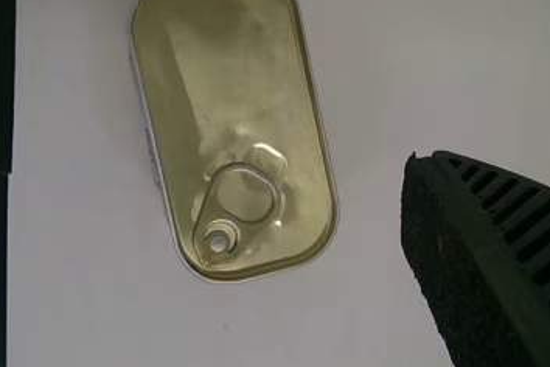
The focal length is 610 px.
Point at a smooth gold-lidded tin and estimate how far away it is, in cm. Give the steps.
Location: (222, 56)
Opposite edges: (151, 139), (316, 105)
Span in the image = sqrt((316 - 151)^2 + (139 - 105)^2) = 168 px
True span: about 5.5 cm
Distance = focal length * true span / span in the image = 610 * 5.5 / 168 = 20.0 cm
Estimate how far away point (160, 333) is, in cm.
24.0
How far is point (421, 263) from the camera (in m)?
0.11
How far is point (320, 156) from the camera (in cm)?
20.4
